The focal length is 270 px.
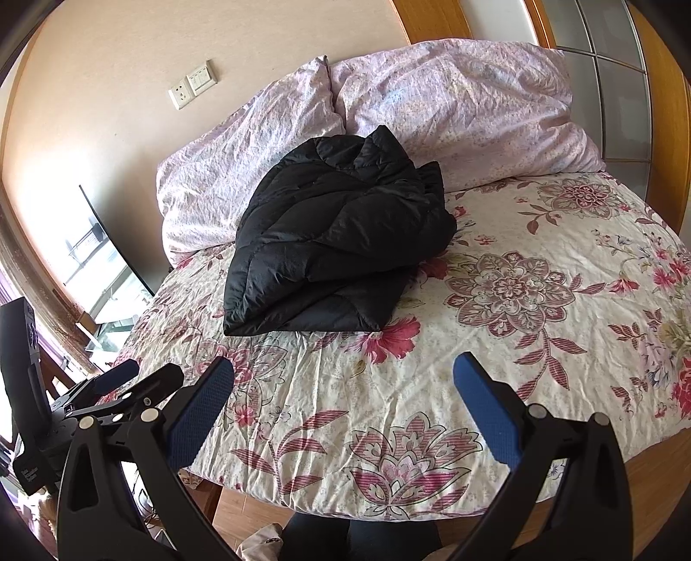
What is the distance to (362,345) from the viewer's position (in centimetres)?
26.6

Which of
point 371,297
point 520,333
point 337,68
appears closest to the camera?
point 520,333

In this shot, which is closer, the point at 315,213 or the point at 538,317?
the point at 538,317

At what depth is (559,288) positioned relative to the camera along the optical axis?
0.216m

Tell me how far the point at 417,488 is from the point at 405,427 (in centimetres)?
5.5

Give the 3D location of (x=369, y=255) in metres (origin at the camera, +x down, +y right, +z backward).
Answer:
(-0.026, 0.025, -0.257)

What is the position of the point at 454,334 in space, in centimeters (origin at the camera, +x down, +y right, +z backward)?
(5.0, 10.6, -23.6)

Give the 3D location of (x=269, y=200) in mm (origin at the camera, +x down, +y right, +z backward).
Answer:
(-119, -109, -366)

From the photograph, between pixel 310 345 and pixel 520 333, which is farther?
pixel 310 345

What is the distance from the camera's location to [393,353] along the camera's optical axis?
0.815ft

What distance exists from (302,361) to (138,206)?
1054mm

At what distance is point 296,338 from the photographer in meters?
0.312

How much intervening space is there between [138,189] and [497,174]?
3.838 ft

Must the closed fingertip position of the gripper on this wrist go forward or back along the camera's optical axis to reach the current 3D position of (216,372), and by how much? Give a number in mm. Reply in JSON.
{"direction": "back", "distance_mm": 36}

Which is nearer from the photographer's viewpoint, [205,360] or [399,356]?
[399,356]

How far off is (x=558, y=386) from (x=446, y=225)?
19.2 centimetres

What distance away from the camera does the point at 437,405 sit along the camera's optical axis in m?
0.192

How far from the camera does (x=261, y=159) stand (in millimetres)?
528

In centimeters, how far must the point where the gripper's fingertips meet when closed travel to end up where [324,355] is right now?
15.3

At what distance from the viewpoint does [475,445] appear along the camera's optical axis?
0.506 feet

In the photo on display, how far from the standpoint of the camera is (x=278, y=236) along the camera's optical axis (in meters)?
0.289

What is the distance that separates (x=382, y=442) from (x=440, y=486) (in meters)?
0.061

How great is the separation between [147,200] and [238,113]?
57.9 centimetres

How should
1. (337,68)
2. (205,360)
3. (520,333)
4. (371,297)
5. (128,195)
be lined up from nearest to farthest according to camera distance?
(520,333)
(371,297)
(205,360)
(337,68)
(128,195)

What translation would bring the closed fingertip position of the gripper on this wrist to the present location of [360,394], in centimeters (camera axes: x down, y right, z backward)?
(6.5, 1.4, -9.8)

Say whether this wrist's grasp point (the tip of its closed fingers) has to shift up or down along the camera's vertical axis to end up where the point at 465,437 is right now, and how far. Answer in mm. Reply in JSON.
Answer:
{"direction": "down", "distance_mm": 82}

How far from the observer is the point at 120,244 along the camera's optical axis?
0.839 meters
